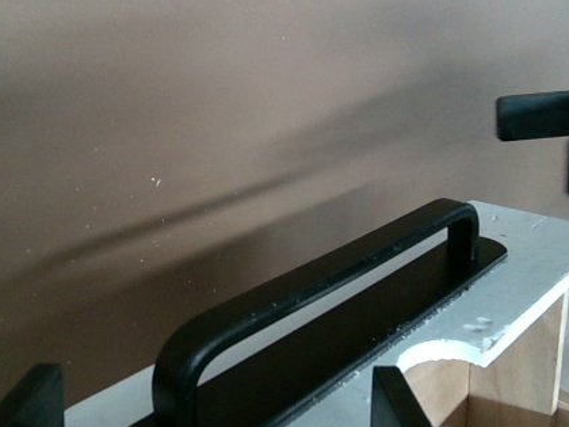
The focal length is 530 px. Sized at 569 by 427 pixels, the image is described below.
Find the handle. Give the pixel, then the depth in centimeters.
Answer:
[319,279], 18.4 centimeters

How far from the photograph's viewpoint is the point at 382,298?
8.50 inches

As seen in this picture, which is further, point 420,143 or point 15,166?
point 420,143

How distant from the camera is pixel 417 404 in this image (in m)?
0.13

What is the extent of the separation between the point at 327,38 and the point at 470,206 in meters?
0.19

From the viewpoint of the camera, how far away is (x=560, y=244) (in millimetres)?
267

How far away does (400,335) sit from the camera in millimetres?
200

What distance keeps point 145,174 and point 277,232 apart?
125 millimetres

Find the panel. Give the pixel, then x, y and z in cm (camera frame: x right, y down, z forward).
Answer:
(546, 246), at (12.8, 1.6, 26.5)

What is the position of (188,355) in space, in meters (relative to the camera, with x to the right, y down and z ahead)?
(-0.027, 0.041, 0.151)

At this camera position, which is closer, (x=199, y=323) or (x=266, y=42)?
(x=199, y=323)

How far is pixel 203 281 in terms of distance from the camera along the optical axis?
35.1cm

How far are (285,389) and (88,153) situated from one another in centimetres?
16.6

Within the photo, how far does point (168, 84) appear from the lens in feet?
0.96

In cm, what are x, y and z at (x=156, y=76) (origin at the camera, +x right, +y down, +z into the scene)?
(-7.2, -7.7, 28.6)

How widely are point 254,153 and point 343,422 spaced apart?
0.710 ft

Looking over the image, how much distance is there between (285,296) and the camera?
0.18m

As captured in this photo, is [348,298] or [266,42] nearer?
[348,298]

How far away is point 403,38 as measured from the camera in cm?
44.2
